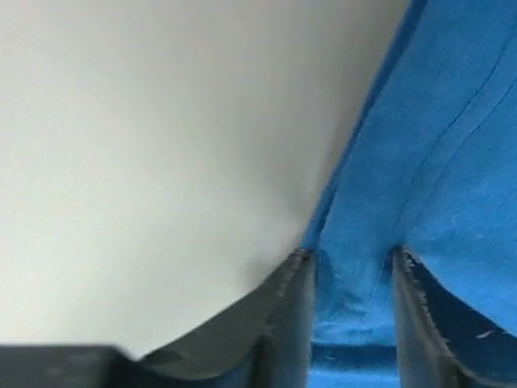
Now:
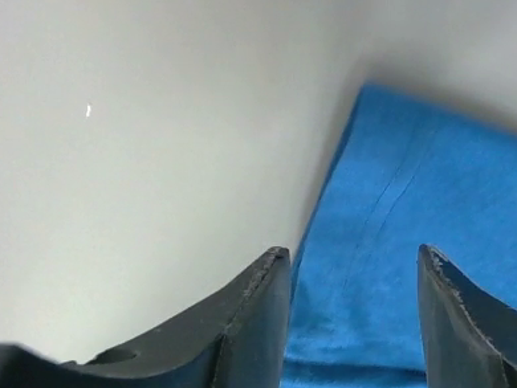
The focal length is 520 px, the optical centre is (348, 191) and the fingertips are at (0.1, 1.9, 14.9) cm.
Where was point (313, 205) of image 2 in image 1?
[346, 143]
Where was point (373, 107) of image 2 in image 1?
out of view
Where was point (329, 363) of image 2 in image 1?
[355, 345]
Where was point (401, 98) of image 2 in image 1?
out of view
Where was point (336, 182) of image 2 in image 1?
[383, 107]
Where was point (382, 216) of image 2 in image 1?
[444, 159]
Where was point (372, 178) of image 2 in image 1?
[438, 102]
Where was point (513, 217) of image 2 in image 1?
out of view
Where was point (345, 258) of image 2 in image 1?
[386, 220]
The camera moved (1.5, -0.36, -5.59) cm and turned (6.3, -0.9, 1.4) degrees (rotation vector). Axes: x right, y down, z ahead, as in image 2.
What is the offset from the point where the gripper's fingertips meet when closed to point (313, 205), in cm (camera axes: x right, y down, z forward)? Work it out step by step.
In image 1: (346, 143)
Lens distortion: small
Without the rotation = (346, 143) rotated by (-6.3, 0.9, -1.4) degrees = (354, 200)
Disparity in x = 354 - 313 = 41 px
Pixels from centre = 354 - 348 = 6 px
Depth = (focal length * move right - pixels from centre * move ahead) / disparity = (520 * 1.5 - 6 * (-5.59)) / 41 = (780 - (-33.54)) / 41 = 813.54 / 41 = 19.8 cm
Right of the camera = (x - centre x) * depth / focal length = (313 - 348) * 19.8 / 520 = -1.3 cm
Down from the camera = (y - centre y) * depth / focal length = (205 - 191) * 19.8 / 520 = 0.5 cm
From the fingertips = (right, down, depth) - fingertips = (-1.3, 0.5, 19.8) - (0.1, 1.9, 14.9) = (-1.4, -1.4, 4.9) cm
Between the fingers? no
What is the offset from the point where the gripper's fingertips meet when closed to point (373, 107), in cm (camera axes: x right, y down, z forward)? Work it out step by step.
In image 1: out of view, so can't triangulate
Depth by eye ≈ 17.0 cm
Right of the camera = (x - centre x) * depth / focal length = (373 - 348) * 17.0 / 520 = 0.8 cm
Down from the camera = (y - centre y) * depth / focal length = (107 - 191) * 17.0 / 520 = -2.7 cm
From the fingertips = (right, down, depth) - fingertips = (0.8, -2.7, 17.0) - (0.1, 1.9, 14.9) = (0.7, -4.6, 2.1) cm
Between the fingers? no
